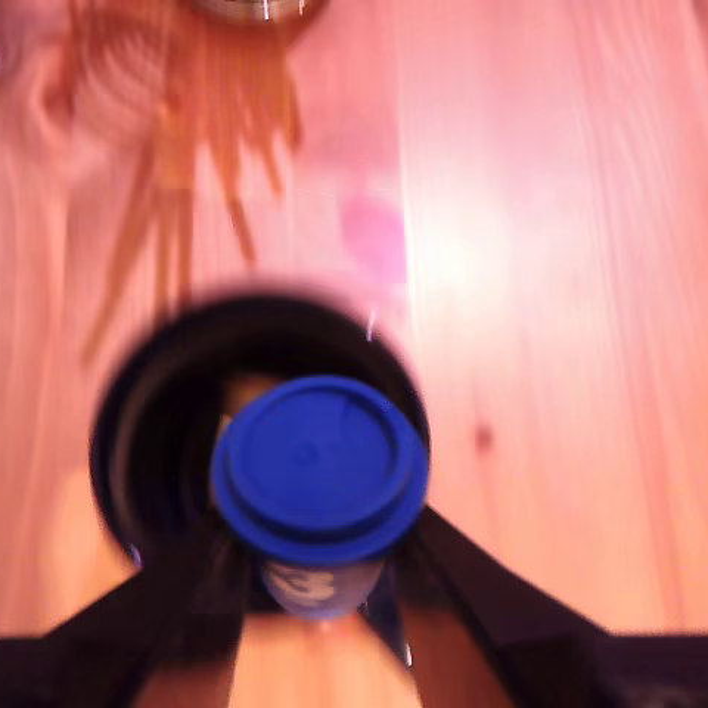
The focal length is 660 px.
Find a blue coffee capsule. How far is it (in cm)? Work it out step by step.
Pixel: (320, 465)
Edge pixels: (245, 541), (417, 435)
Apparent span = √((417 − 245)² + (541 − 435)²) = 202 px
Real span ≈ 3.3 cm
Depth = focal length × real span / apparent span = 660 × 3.3 / 202 = 10.8 cm
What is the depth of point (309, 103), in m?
0.296
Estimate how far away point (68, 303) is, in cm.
27.1
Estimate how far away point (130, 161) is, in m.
0.288
